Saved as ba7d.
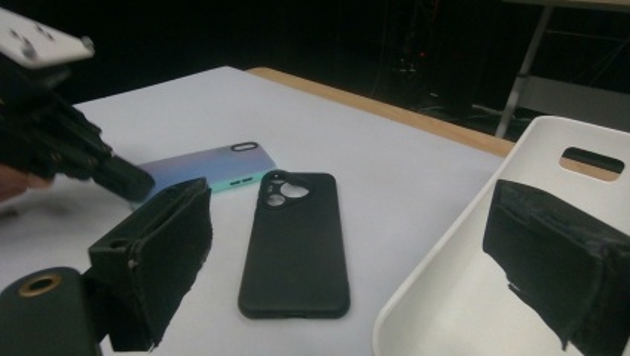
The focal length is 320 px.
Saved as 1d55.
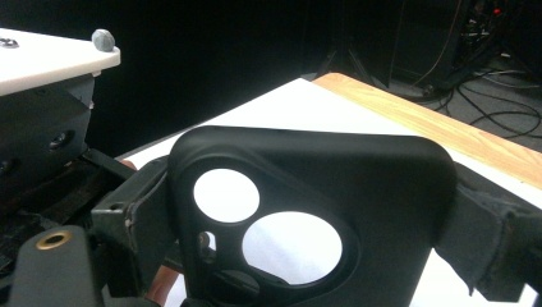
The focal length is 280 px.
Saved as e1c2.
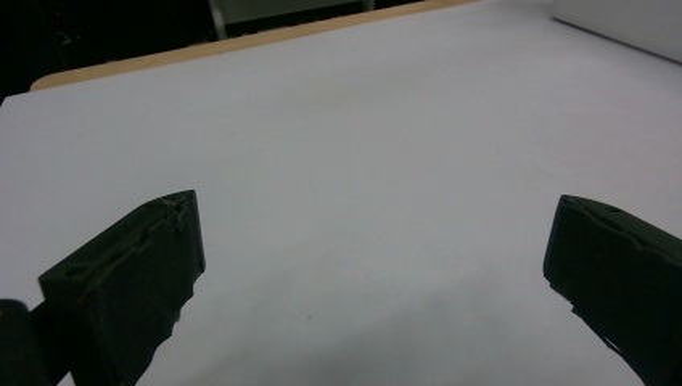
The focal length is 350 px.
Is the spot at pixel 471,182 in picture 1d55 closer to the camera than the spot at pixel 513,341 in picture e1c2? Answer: Yes
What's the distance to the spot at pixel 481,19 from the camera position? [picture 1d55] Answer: 1481mm
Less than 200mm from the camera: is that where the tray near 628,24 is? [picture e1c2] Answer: No
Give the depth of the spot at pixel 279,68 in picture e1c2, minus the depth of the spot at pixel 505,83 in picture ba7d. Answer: -1550mm
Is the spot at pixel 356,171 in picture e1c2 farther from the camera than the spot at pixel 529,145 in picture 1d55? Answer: No
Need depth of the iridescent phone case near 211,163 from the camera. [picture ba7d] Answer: 370mm
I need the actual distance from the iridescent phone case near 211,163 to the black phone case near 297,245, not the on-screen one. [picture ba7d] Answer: 166mm
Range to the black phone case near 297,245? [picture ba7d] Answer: 260mm
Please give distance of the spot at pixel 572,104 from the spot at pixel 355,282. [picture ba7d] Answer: 1626mm
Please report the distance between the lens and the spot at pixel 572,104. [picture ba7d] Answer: 1387mm
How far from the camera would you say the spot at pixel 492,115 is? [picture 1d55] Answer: 1377mm
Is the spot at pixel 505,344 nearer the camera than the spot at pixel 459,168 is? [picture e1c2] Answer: Yes
